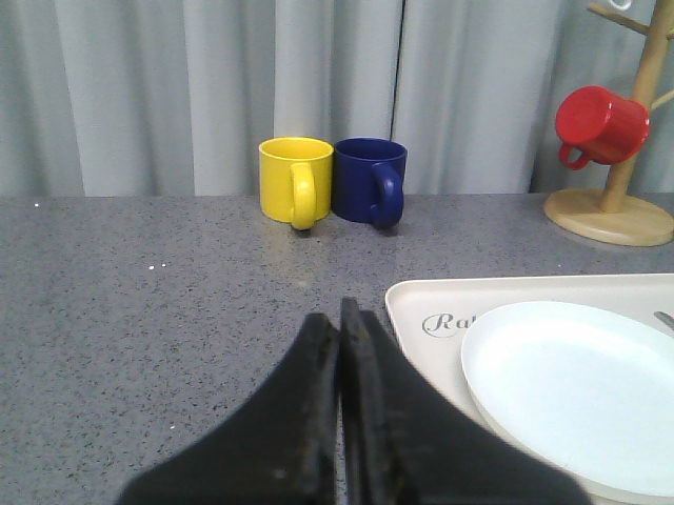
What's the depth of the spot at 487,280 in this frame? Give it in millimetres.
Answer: Approximately 491 mm
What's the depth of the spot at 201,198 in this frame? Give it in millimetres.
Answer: Approximately 670 mm
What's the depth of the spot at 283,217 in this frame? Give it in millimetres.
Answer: Approximately 611 mm
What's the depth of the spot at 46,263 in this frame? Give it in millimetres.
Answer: Approximately 512 mm
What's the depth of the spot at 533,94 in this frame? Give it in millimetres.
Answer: Approximately 657 mm
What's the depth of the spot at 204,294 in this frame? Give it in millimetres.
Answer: Approximately 472 mm
